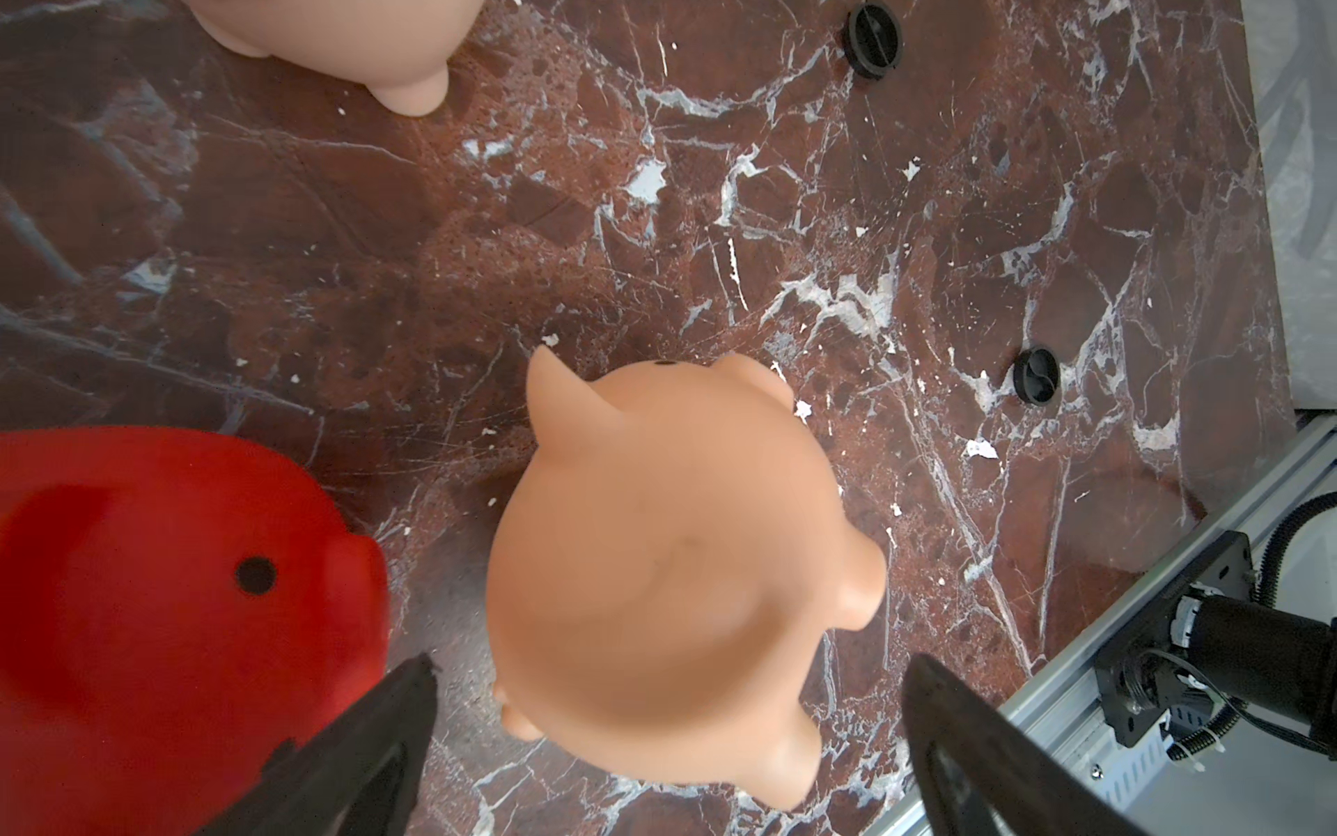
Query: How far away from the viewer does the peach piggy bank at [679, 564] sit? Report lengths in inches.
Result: Around 4.2 in.
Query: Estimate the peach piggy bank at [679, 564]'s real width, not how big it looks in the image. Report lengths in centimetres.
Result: Around 10.4 cm.
